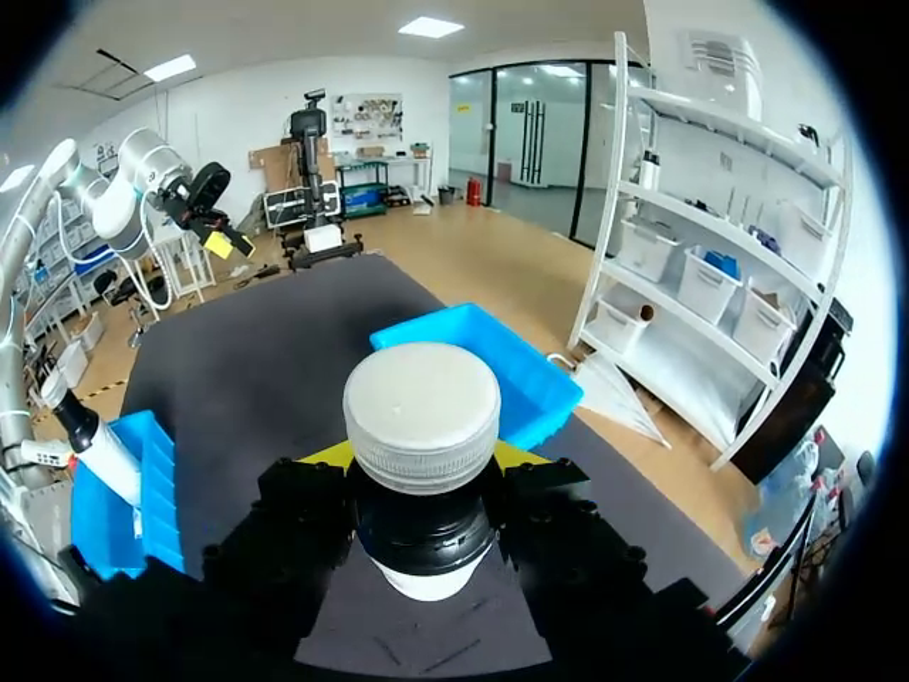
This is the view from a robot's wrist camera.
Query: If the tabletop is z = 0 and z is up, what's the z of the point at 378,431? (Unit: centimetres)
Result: 24.7
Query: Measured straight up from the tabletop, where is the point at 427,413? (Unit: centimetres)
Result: 24.8
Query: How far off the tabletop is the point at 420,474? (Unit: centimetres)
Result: 23.9
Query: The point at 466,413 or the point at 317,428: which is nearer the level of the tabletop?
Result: point at 317,428
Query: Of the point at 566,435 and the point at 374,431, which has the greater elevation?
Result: point at 374,431
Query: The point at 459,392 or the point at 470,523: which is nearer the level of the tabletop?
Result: point at 470,523
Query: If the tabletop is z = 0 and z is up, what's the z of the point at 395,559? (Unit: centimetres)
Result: 19.9
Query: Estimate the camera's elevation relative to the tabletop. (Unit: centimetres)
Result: 30.8
